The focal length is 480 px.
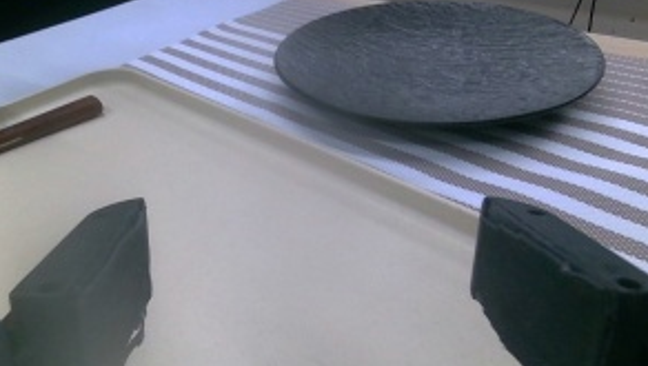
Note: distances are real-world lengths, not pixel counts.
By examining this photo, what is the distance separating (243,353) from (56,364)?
0.369 feet

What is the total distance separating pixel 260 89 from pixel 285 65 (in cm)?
3.0

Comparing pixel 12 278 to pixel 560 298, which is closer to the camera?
pixel 560 298

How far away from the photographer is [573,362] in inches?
2.88

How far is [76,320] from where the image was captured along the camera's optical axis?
2.44 inches

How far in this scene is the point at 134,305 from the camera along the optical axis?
8.2cm

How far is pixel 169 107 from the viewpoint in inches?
12.87

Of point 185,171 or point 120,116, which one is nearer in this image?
point 185,171

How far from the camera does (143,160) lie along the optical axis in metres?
0.275

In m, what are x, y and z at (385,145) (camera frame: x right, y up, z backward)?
(0.034, 0.021, -0.282)

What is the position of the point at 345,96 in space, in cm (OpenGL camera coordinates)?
(1.2, 5.5, -31.3)

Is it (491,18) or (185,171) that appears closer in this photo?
(185,171)

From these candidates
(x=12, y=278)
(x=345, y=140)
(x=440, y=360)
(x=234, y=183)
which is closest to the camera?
(x=440, y=360)

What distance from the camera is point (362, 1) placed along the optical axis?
0.558m

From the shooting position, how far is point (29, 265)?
206 mm

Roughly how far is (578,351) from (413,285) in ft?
0.403

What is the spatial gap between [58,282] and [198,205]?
0.178 meters

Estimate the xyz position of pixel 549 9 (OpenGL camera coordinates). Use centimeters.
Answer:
(59.2, 45.9, -136.5)

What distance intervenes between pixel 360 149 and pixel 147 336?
0.511 feet

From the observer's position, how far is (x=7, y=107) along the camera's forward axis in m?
0.319

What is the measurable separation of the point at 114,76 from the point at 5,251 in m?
0.188

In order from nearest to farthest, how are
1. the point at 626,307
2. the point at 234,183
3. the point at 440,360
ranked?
the point at 626,307 → the point at 440,360 → the point at 234,183

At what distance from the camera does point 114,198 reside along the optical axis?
24.7 cm
